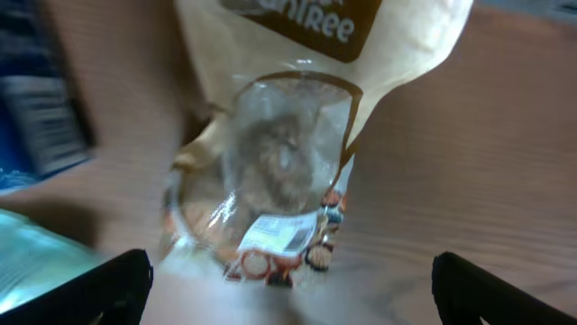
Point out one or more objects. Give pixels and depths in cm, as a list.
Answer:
- snack pouch [287,162]: 17.2 cm

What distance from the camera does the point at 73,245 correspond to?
0.17 m

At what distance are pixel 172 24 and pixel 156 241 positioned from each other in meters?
0.14

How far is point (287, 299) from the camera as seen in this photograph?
0.742 feet

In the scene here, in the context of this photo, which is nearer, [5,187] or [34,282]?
[5,187]

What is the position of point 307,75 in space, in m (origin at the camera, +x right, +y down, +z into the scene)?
(0.008, -0.043, 0.144)

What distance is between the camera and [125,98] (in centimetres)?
17.6

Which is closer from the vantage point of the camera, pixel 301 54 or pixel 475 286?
pixel 475 286

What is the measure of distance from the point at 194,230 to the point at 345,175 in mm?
104

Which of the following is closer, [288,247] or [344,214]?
[288,247]

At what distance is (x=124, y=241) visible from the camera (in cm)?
19.8

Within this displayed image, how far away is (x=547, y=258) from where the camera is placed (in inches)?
9.84

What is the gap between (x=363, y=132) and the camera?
0.656 ft

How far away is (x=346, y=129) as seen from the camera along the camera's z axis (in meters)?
0.19

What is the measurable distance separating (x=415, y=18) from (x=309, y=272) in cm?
17.1

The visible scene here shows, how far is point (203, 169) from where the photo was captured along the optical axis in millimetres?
156

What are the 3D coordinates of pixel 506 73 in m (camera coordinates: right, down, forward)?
(0.151, -0.063, 0.203)

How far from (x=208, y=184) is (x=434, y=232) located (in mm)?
177
